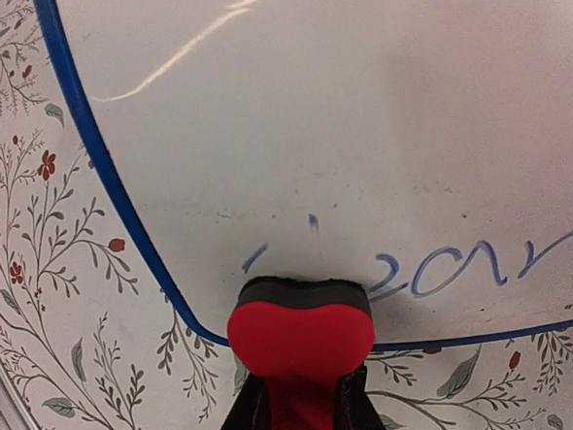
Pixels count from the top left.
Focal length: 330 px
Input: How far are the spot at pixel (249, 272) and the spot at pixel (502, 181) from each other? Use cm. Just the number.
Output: 7.3
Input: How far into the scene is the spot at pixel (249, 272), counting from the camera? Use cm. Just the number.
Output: 9.5
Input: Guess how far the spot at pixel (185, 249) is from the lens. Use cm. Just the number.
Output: 9.1
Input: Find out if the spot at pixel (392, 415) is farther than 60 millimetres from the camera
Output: yes
